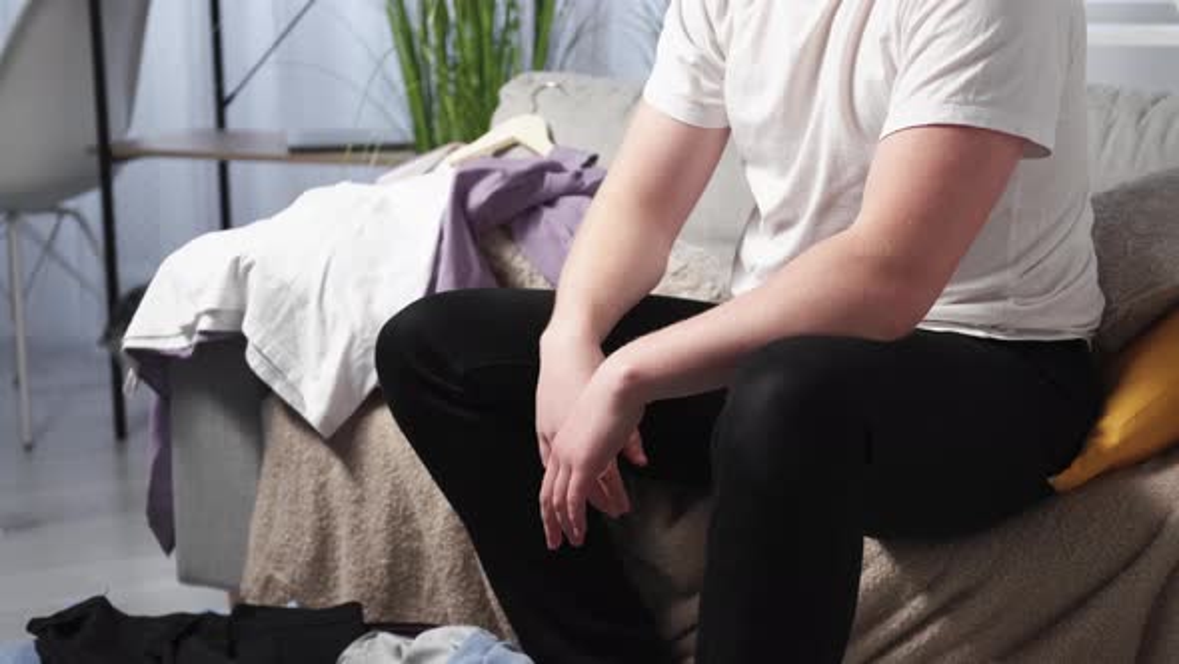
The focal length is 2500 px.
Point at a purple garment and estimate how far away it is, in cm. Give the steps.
Location: (458, 263)
Edges: (150, 467), (594, 159)
Size in the image = √((594 - 150)² + (467 - 159)²) = 540 px
Actual size ≈ 50.4 cm
Depth = focal length · actual size / size in the image = 2500 · 50.4 / 540 = 233.3 cm
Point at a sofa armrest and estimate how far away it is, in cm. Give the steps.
Location: (214, 463)
Edges: (212, 587), (218, 343)
Size in the image = √((218 - 212)² + (587 - 343)²) = 244 px
Actual size ≈ 23.0 cm
Depth = focal length · actual size / size in the image = 2500 · 23.0 / 244 = 235.7 cm
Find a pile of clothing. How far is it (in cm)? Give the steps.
Location: (346, 279)
Edges: (138, 379), (594, 159)
Size in the image = √((594 - 138)² + (379 - 159)²) = 506 px
Actual size ≈ 46.7 cm
Depth = focal length · actual size / size in the image = 2500 · 46.7 / 506 = 230.7 cm
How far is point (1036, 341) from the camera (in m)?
1.885
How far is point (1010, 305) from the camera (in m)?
1.871
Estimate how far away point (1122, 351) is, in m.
1.970
